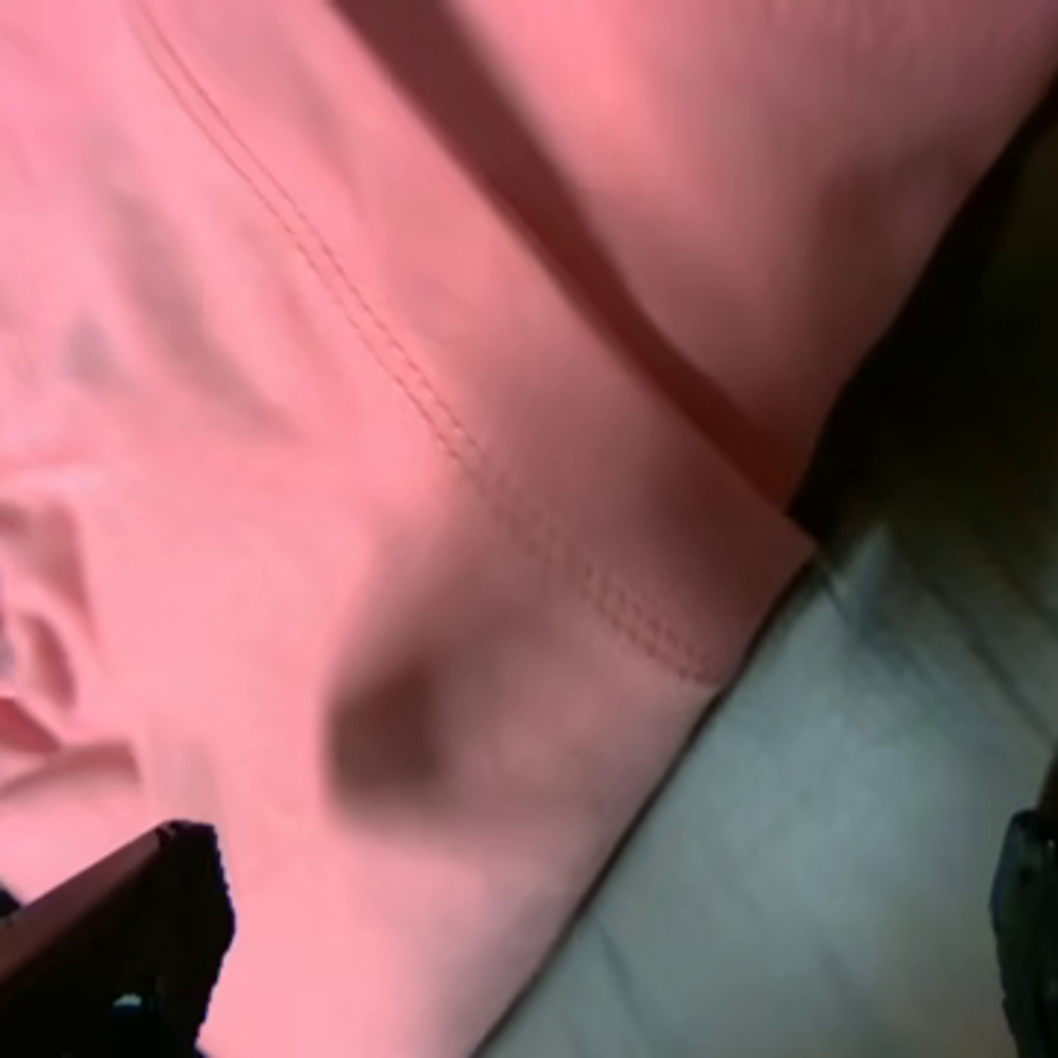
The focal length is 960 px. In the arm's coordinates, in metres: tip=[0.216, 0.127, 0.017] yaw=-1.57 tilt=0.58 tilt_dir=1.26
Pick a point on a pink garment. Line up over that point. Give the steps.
Pink garment: at (392, 289)
Where the gripper would land: (663, 785)
Error right in the picture ≈ -0.020 m
Error up in the picture ≈ 0.056 m
Picture right, in the arm's axes = (cos(yaw), sin(yaw)) = (cos(-1.57), sin(-1.57)) = (0.001, -1.000)
Picture up, in the arm's axes = (-sin(yaw), cos(yaw)) = (1.000, 0.001)
Move = error right × picture right + error up × picture up = -0.020 × (0.001, -1.000) + 0.056 × (1.000, 0.001) = (0.056, 0.020) m
Target = tip + move = (0.216, 0.127) + (0.056, 0.020) = (0.272, 0.147) m
Length of the move = √(0.056² + 0.020²) = 0.059 m
Lined up before the move (within 0.02 m)? 0.059 ≥ 0.02, so no
